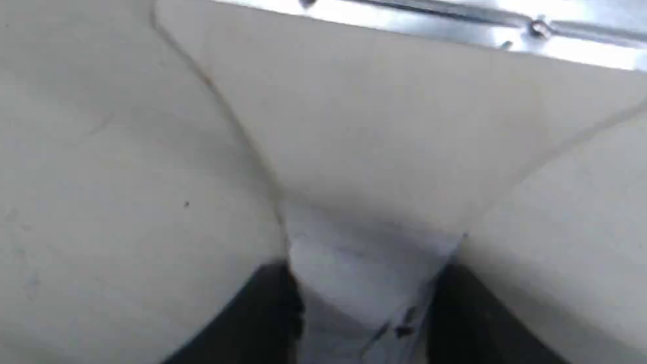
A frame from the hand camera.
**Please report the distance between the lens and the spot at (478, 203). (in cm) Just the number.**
10.6

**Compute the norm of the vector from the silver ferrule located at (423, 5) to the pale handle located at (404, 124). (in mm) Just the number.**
21

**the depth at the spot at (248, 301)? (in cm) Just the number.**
9.6

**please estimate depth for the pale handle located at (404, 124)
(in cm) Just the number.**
10.5

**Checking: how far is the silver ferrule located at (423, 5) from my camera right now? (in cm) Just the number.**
10.1

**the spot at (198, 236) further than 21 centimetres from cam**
no

